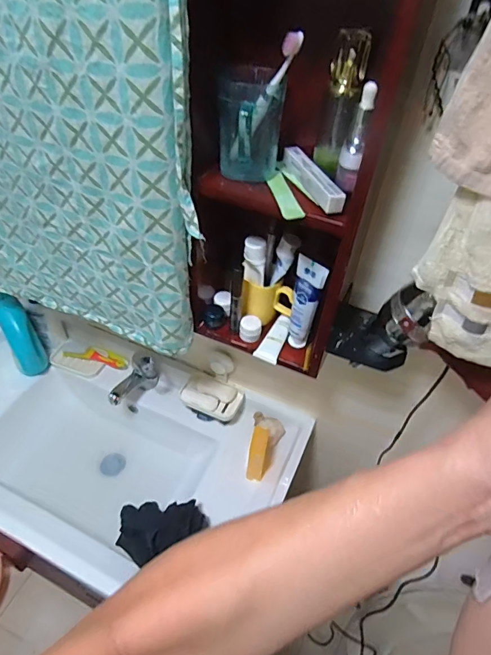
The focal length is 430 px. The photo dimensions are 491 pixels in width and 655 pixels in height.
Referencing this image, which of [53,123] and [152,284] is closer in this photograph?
[53,123]

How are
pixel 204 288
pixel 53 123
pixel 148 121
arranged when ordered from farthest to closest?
pixel 204 288 > pixel 53 123 > pixel 148 121

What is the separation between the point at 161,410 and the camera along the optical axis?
1022mm

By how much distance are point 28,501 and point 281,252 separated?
802 millimetres

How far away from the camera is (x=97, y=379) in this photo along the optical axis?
1058 mm

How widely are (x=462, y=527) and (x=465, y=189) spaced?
0.963ft

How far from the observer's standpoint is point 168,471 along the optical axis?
40.66 inches

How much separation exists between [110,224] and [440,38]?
44.6 cm

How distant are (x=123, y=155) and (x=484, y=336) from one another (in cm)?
45.8

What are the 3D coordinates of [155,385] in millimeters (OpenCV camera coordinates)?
(-217, 140, 1038)

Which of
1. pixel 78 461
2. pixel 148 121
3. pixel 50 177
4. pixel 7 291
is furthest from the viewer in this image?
pixel 78 461

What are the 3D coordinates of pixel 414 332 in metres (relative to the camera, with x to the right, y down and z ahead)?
(0.228, 0.006, 0.580)

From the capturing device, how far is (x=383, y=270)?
63.4 centimetres

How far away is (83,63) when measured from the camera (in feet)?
1.50

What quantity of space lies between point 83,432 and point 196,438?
10.64 inches

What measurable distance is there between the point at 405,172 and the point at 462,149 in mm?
183

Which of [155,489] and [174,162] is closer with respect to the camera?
[174,162]

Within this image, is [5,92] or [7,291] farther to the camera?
[7,291]

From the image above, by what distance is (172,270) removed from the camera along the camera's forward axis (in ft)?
1.99

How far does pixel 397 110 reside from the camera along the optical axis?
497 mm

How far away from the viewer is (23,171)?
60.9 centimetres

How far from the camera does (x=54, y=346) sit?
1086 millimetres

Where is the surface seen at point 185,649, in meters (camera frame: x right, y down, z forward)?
(-0.035, 0.190, 0.253)
